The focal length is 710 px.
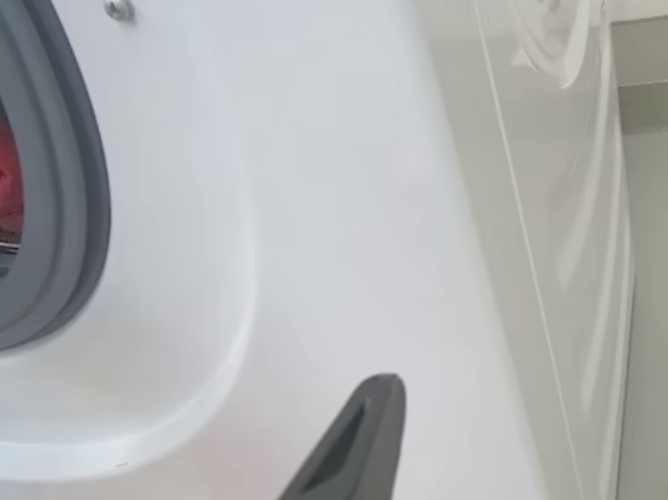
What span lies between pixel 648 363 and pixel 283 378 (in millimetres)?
378

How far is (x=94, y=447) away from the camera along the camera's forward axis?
1.291 feet

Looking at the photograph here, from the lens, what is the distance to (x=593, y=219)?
368 mm

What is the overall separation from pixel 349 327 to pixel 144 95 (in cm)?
9.8

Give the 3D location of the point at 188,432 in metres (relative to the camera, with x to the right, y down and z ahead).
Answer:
(-0.062, 0.081, 0.335)

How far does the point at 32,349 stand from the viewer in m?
0.372

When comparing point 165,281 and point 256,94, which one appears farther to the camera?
point 165,281

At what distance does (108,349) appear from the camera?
0.348 metres

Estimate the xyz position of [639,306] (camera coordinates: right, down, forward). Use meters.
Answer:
(0.272, 0.051, 0.597)

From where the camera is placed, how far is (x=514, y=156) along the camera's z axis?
0.240 metres

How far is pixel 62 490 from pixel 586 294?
294mm

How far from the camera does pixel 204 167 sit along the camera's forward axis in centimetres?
25.4

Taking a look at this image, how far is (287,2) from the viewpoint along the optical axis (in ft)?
0.611

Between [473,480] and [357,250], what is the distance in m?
0.121

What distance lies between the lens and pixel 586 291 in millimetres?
350

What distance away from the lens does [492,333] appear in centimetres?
23.0

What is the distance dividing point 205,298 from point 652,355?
40.5 centimetres

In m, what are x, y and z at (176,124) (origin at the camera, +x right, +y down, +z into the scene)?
(-0.048, -0.040, 0.247)

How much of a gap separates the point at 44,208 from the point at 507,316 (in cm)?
17.6
